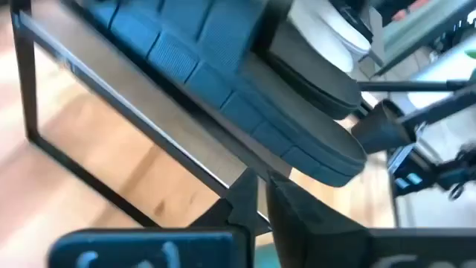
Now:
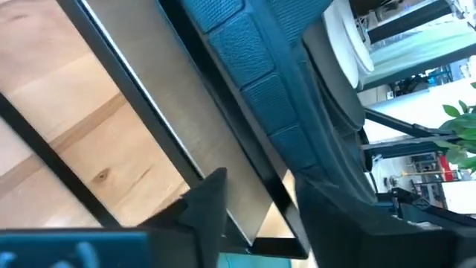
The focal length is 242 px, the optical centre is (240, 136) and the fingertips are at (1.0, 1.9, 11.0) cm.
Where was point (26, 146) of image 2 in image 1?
[102, 197]
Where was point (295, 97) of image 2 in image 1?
[254, 103]
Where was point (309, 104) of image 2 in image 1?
[265, 105]
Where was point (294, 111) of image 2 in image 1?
[258, 112]
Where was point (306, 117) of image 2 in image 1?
[268, 114]
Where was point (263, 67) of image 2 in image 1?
[224, 92]
